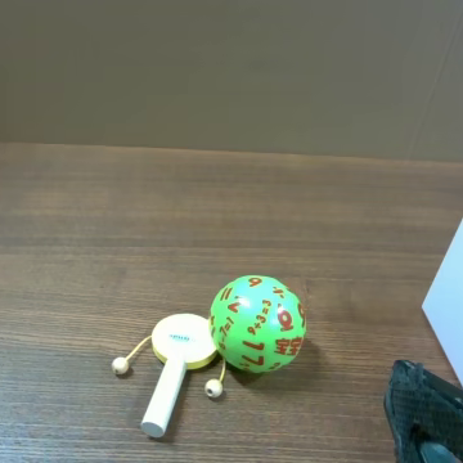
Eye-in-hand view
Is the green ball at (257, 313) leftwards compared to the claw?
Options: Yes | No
No
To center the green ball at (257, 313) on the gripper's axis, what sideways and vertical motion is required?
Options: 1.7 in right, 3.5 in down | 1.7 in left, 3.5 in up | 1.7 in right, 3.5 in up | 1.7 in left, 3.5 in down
1.7 in right, 3.5 in down
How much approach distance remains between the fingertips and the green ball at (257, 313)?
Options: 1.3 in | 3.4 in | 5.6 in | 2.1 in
5.6 in
